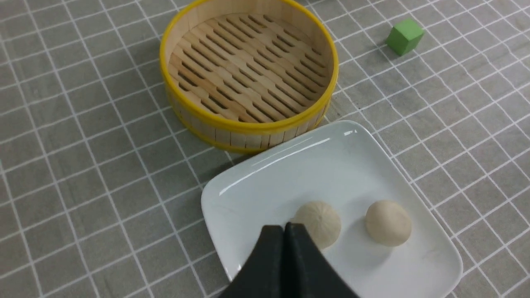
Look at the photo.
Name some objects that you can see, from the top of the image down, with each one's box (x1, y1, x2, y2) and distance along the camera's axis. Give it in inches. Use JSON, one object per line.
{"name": "round bamboo steamer basket", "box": [160, 0, 338, 153], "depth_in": 19.6}
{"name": "green cube", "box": [386, 18, 424, 56], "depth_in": 21.4}
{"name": "white plastic tray", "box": [202, 121, 463, 298], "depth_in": 18.7}
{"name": "beige round bun", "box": [365, 200, 412, 247], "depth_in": 15.8}
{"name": "beige round bun", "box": [291, 201, 342, 250], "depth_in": 15.7}

